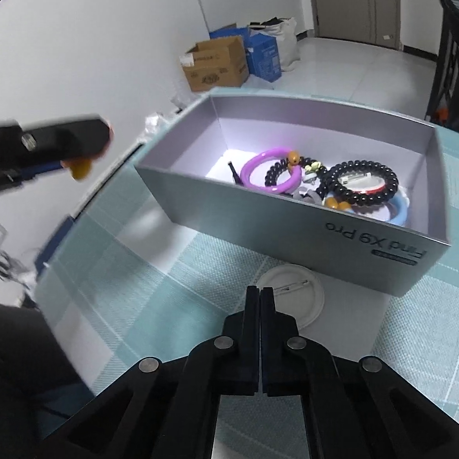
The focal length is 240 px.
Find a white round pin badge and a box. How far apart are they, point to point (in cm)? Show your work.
White round pin badge: at (292, 292), depth ~ 14.2 cm
Box: at (379, 256), depth ~ 10.4 cm
Gap across the image ~ 4.4 cm
Depth gap = 14.2 - 10.4 = 3.8 cm
Straight-line distance = sqrt(gap across the image**2 + depth gap**2) = sqrt(4.4**2 + 3.8**2) = 5.8 cm
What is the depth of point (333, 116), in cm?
15.5
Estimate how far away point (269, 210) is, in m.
0.116
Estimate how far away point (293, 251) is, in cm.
13.9
